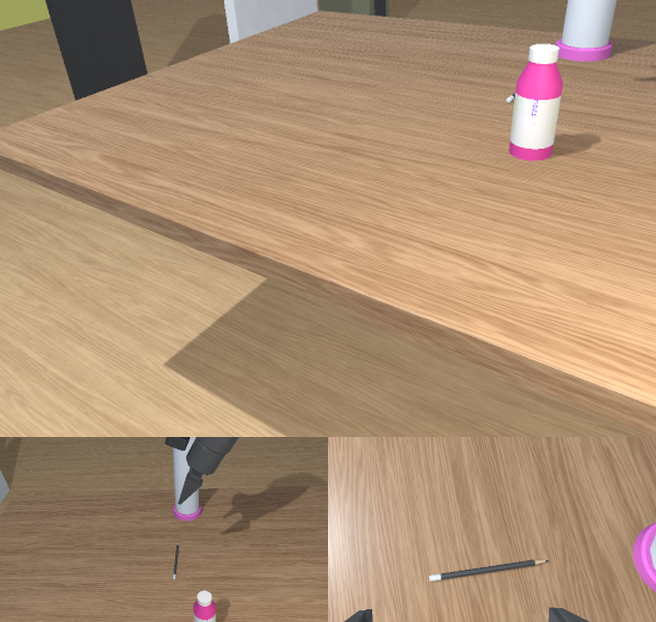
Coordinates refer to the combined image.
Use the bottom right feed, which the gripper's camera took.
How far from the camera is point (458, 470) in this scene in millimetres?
409

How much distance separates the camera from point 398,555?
1.238 ft

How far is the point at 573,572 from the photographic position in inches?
15.74

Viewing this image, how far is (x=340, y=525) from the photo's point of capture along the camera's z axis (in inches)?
14.75

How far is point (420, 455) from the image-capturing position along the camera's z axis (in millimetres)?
407

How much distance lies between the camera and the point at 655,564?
388 mm

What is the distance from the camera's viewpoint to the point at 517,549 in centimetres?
39.7

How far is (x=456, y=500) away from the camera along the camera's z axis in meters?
0.40
